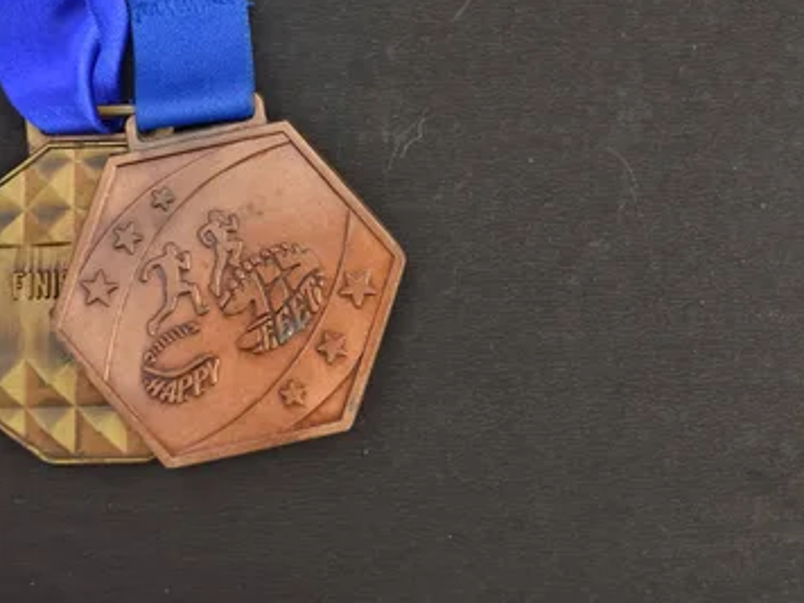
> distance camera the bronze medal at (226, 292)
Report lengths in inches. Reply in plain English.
The bronze medal at (226, 292) lies at roughly 14.9 inches from the camera.
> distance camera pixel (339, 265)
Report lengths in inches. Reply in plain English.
Pixel (339, 265) lies at roughly 15.0 inches from the camera.
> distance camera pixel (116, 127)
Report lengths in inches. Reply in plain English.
Pixel (116, 127) lies at roughly 15.1 inches from the camera.
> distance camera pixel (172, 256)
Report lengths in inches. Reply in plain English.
Pixel (172, 256) lies at roughly 14.9 inches from the camera.
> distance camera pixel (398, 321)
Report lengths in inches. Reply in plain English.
Pixel (398, 321) lies at roughly 15.4 inches from the camera.
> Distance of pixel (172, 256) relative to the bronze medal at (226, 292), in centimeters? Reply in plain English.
The distance of the bronze medal at (226, 292) from pixel (172, 256) is about 1.3 centimeters.
